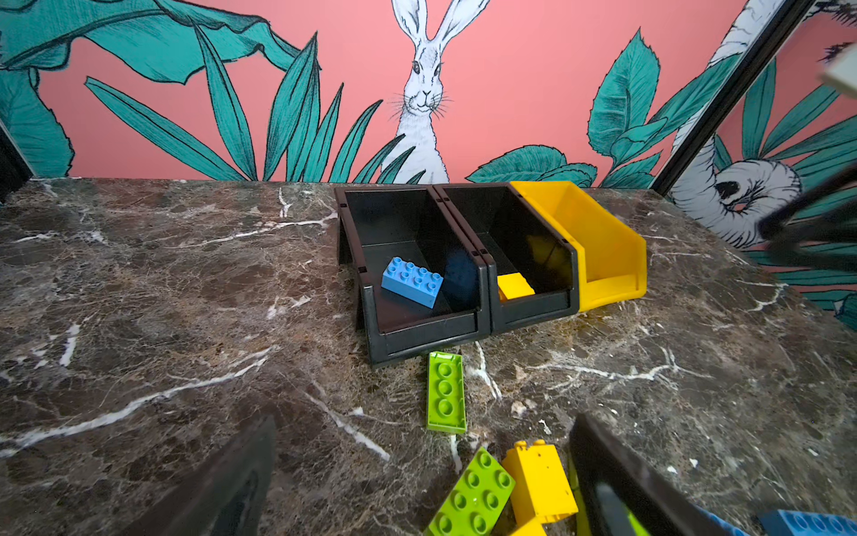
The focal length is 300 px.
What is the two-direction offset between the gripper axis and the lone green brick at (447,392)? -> right 2.6 cm / down 13.1 cm
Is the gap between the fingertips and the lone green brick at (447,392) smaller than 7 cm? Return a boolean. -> false
